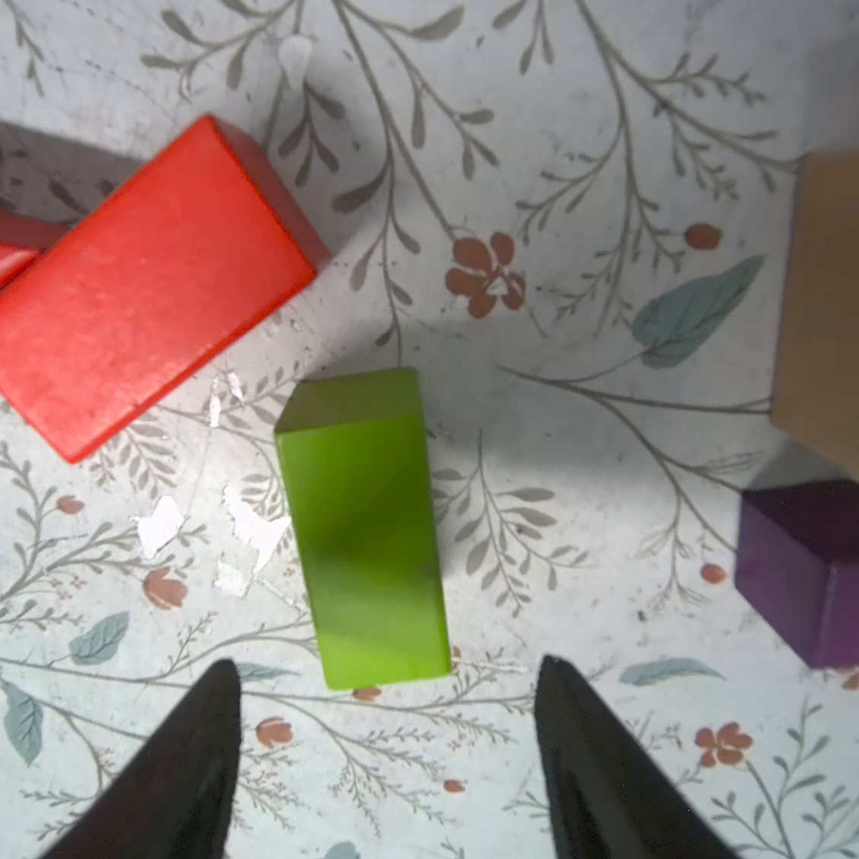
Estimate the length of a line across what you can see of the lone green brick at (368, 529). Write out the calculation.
Physical size ≈ 2.8 cm
Opposite edges: (296, 539), (434, 521)
Apparent size = √((434 - 296)² + (539 - 521)²) = 139 px
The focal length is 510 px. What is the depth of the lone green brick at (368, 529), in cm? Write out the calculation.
Distance = focal length · physical size / apparent size = 510 · 2.8 / 139 = 10.3 cm
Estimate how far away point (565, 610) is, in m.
0.148
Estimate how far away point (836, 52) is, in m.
0.106
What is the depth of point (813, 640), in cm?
11.7
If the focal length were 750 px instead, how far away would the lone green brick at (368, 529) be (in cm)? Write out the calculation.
Distance = focal length · physical size / apparent size = 750 · 2.8 / 139 = 15.1 cm
